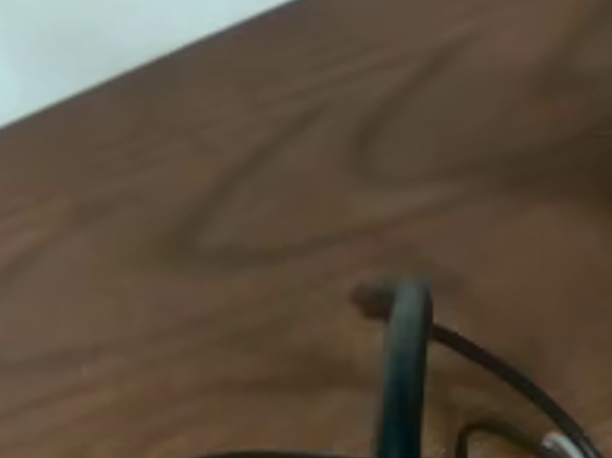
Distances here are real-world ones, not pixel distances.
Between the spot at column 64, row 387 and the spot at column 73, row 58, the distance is 15.7 cm.
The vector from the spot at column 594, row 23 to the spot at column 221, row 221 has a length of 20.9 cm.
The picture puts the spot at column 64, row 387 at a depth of 45.4 cm.
